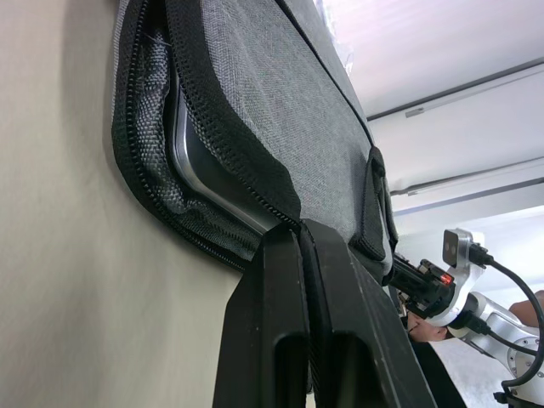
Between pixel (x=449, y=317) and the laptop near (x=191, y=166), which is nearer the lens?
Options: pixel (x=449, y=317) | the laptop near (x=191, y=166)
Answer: the laptop near (x=191, y=166)
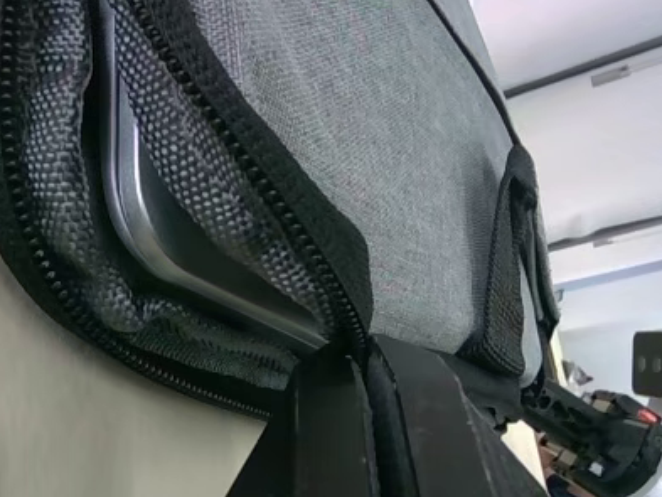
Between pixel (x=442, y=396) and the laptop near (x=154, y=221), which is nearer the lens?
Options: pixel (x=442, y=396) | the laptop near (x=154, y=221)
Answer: pixel (x=442, y=396)
